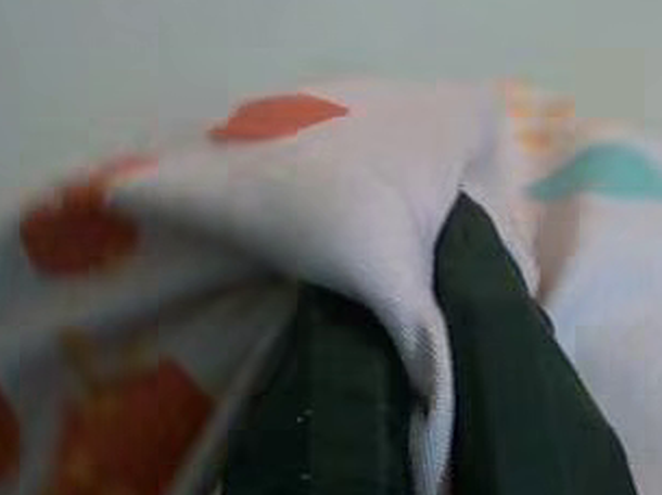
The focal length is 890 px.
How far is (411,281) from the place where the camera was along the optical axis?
0.251 feet

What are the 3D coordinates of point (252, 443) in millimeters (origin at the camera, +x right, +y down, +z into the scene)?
(-6, 15, 69)

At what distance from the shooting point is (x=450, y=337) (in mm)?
77

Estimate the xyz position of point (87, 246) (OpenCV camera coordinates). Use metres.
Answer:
(-0.032, 0.000, 0.117)

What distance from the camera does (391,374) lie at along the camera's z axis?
0.073 m

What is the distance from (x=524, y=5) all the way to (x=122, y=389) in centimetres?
86.0

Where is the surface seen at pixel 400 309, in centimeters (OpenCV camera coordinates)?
(0.6, 0.5, 7.4)

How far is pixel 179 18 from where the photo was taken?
79.5cm

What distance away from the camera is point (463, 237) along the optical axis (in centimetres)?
8.7

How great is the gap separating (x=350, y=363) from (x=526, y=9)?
2.931 ft

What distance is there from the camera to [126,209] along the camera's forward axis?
4.39 inches

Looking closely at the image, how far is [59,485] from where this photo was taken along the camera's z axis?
0.402 ft

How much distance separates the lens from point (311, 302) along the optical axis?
0.076m

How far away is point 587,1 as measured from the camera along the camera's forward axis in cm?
92.7
